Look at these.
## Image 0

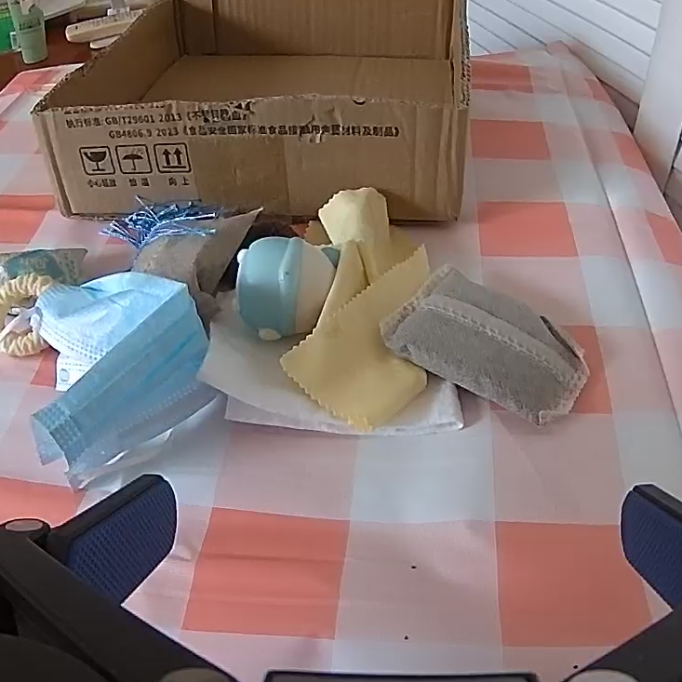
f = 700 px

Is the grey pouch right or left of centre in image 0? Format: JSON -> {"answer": "right"}
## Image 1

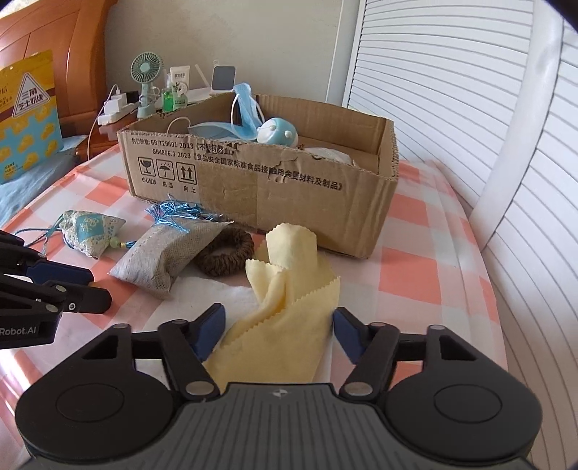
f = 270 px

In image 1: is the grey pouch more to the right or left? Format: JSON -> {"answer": "left"}
